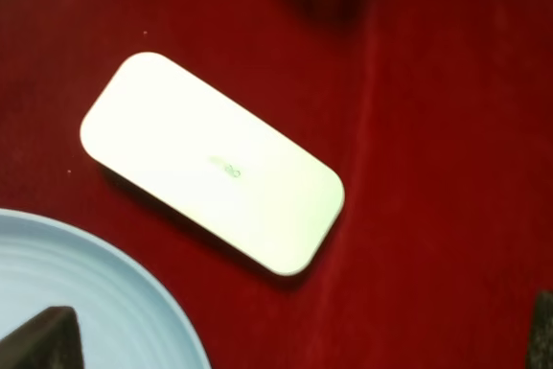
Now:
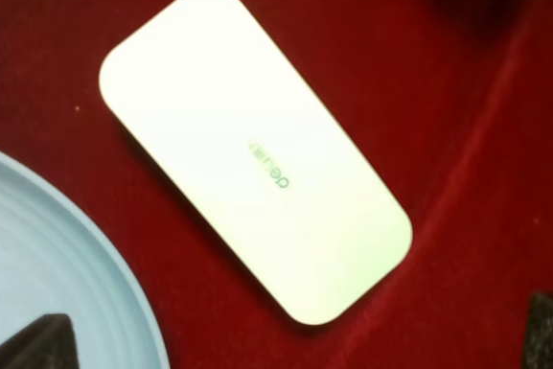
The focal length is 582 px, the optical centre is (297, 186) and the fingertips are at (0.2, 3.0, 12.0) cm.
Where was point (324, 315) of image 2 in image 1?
[296, 262]
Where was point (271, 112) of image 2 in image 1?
[213, 127]
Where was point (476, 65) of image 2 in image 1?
[348, 52]
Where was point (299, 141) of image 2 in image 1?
[240, 141]
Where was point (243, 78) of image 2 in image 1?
[186, 109]
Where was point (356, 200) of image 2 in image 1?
[293, 171]
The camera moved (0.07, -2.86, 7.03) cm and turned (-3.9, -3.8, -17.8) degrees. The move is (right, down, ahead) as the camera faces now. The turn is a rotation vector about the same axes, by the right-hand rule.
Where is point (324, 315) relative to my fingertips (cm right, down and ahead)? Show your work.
Match in image 1: (296, 262)
Lens distortion: small
Corrected for the turn = (296, 262) rotated by (3.9, 3.8, 17.8) degrees = (317, 225)
Disparity in y = 225 - 315 = -90 px
Pixels from centre = 225 - 186 = 39 px
Depth = (focal length * move down - pixels from centre * move ahead) / disparity = (582 * (-2.86) - 39 * 7.03) / (-90) = (-1664.52 - 274.17) / (-90) = -1938.69 / (-90) = 21.5 cm
Right of the camera = (x - centre x) * depth / focal length = (324 - 297) * 21.5 / 582 = 1.0 cm
Down from the camera = (y - centre y) * depth / focal length = (315 - 186) * 21.5 / 582 = 4.8 cm
Offset = (right, down, depth) - fingertips = (1.0, 4.8, 21.5) - (0.2, 3.0, 12.0) = (0.8, 1.8, 9.5) cm
Between the fingers? no
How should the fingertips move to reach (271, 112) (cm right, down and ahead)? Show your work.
Match in image 1: (213, 127)
Lens distortion: small
Corrected for the turn = (213, 127) rotated by (3.9, 3.8, 17.8) degrees = (279, 71)
Disparity in y = 71 - 112 = -41 px
Pixels from centre = 71 - 186 = -115 px
Depth = (focal length * move down - pixels from centre * move ahead) / disparity = (582 * (-2.86) - (-115) * 7.03) / (-41) = (-1664.52 - (-808.45)) / (-41) = -856.07 / (-41) = 20.9 cm
Right of the camera = (x - centre x) * depth / focal length = (271 - 297) * 20.9 / 582 = -0.9 cm
Down from the camera = (y - centre y) * depth / focal length = (112 - 186) * 20.9 / 582 = -2.7 cm
Offset = (right, down, depth) - fingertips = (-0.9, -2.7, 20.9) - (0.2, 3.0, 12.0) = (-1.1, -5.7, 8.9) cm
Between the fingers? no
